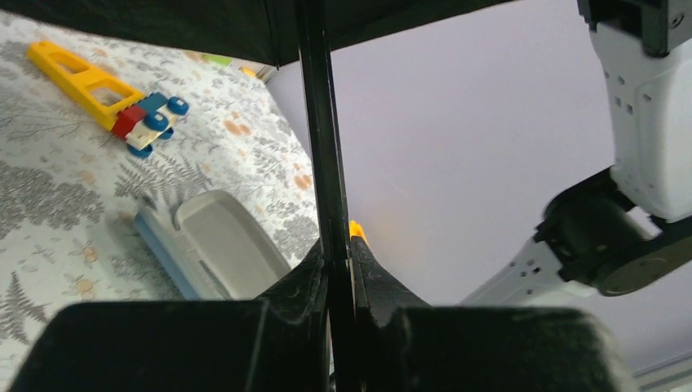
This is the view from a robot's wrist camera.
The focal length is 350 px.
**Question:** Point (597, 194) vs point (635, 327), which is nearer the lens?
A) point (635, 327)
B) point (597, 194)
**Answer:** B

**Question:** Point (512, 37) vs point (670, 328), which is nearer the lens?
A) point (512, 37)
B) point (670, 328)
**Answer:** B

**Question:** Point (17, 314) vs point (238, 266), which is nearer the lens?
A) point (238, 266)
B) point (17, 314)
**Answer:** B

**Question:** How far does the camera sit from point (94, 118)?
A) 43.1 cm
B) 28.0 cm
**Answer:** A

**Question:** Taking depth into account, what's the distance between point (512, 37) and point (635, 327)?
A) 60.1 cm
B) 36.6 cm
**Answer:** A

**Question:** Please give distance of point (94, 118) from point (17, 314).
A) 43.4 cm
B) 26.0 cm
**Answer:** B

